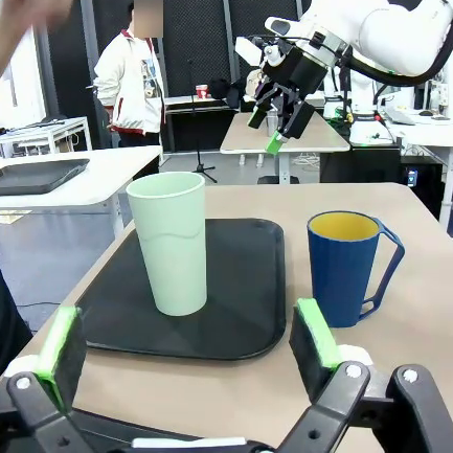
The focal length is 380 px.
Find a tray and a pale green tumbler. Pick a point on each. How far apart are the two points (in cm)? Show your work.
Tray: pixel (241, 322), depth ~ 42.5 cm
Pale green tumbler: pixel (168, 199), depth ~ 38.0 cm
Gap in the image plane ~ 16.4 cm
Depth gap = 42.5 - 38.0 = 4.5 cm
Distance = sqrt(gap in the image plane**2 + depth gap**2) = sqrt(16.4**2 + 4.5**2) = 17.0 cm
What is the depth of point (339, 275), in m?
0.362
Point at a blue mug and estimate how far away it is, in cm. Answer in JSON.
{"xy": [354, 248], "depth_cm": 34.3}
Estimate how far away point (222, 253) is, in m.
0.586
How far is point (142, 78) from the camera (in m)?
2.100
